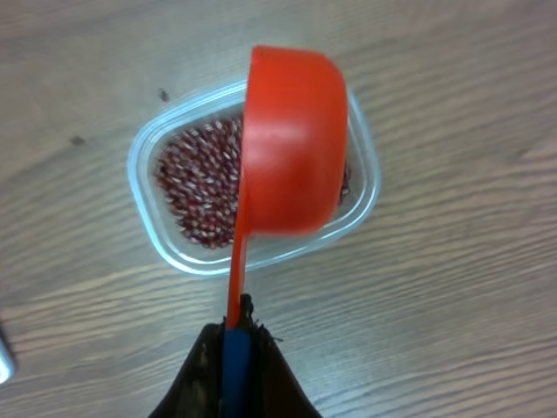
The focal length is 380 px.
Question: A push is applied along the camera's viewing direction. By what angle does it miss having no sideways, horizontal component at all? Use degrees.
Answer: 8

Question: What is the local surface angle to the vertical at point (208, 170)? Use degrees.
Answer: 85

